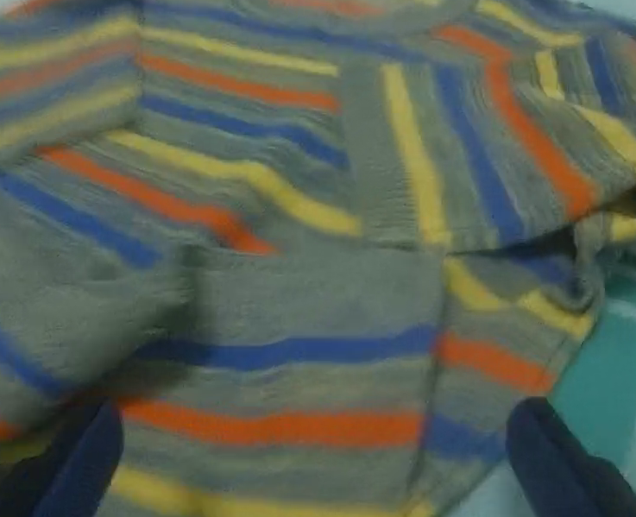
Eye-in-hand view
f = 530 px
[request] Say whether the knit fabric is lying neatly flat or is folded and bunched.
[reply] Folded and bunched
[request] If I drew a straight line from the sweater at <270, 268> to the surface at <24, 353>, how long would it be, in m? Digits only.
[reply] 0.086
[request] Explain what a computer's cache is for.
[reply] A cache keeps frequently used data close at hand so the computer can get to it faster.
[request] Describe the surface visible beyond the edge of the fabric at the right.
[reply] It is a smooth-looking surface in teal and paler tones.
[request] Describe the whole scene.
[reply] A grey knit garment with blue, orange and yellow stripes fills most of the view, with parts of it folded over each other. Two dark gripper fingers reach in from the bottom corners. A pale and teal surface shows around the edges, and the image is somewhat blurry.
